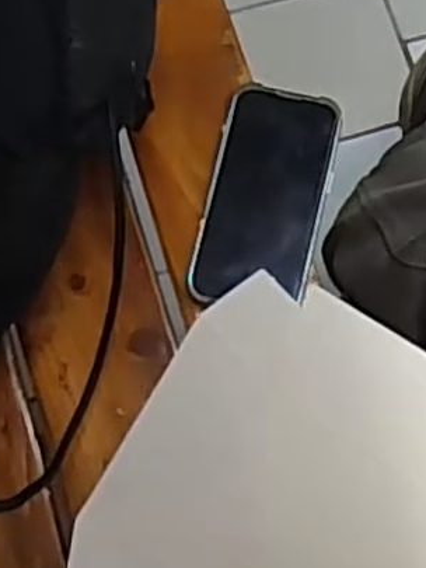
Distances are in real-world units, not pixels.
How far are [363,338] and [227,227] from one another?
0.719 feet

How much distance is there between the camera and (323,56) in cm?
101.2

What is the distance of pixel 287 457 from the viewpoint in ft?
1.25

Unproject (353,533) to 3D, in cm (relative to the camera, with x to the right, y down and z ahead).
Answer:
(5.9, 10.4, 36.8)

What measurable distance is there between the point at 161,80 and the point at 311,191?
0.422ft

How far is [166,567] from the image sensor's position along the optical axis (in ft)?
1.28

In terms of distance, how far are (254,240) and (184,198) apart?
57mm

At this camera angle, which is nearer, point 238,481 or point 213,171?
point 238,481

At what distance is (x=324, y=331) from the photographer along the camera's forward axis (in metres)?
0.38

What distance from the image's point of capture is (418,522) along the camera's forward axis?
1.172 ft

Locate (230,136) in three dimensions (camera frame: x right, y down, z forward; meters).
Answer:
(0.012, -0.097, 0.584)

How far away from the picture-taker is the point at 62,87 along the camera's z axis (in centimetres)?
42.5

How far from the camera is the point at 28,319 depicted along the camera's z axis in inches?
23.10

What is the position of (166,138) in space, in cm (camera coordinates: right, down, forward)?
(-3.1, -9.8, 59.7)

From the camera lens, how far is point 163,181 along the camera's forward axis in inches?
23.34

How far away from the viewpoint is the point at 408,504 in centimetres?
36.0

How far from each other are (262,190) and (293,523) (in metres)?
0.26

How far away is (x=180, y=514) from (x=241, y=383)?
0.06m

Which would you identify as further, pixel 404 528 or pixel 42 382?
pixel 42 382

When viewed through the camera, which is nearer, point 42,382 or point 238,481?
point 238,481

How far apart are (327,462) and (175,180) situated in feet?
0.89
